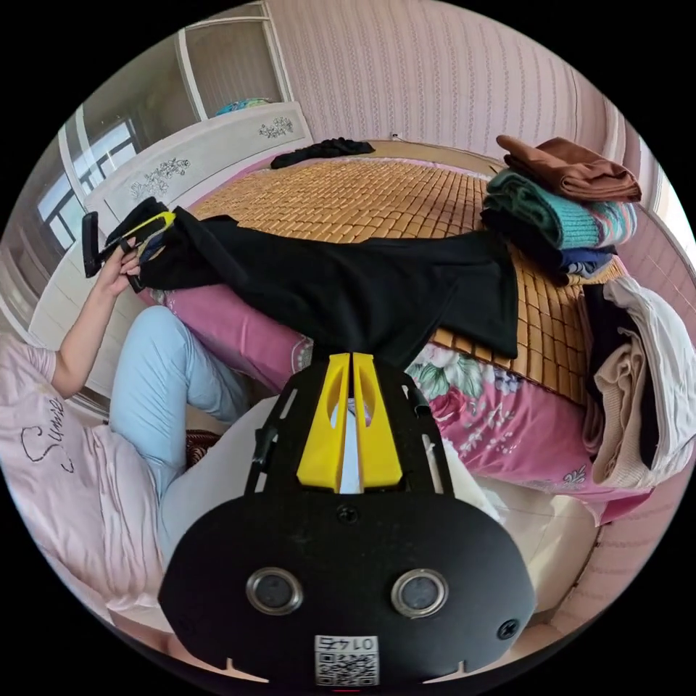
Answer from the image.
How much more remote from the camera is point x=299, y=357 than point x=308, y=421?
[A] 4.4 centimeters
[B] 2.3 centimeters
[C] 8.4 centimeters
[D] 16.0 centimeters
D
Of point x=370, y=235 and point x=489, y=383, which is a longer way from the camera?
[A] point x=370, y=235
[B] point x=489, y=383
A
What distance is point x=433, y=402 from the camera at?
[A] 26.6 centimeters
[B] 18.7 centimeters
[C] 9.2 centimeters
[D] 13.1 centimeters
B
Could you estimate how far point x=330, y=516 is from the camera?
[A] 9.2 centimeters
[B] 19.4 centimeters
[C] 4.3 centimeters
C
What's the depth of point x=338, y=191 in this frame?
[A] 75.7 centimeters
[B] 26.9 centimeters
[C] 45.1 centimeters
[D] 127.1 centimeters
C
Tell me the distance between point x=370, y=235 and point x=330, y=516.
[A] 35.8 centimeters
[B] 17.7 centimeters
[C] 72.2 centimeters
A
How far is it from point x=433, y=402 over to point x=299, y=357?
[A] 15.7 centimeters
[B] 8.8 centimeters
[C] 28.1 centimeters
A
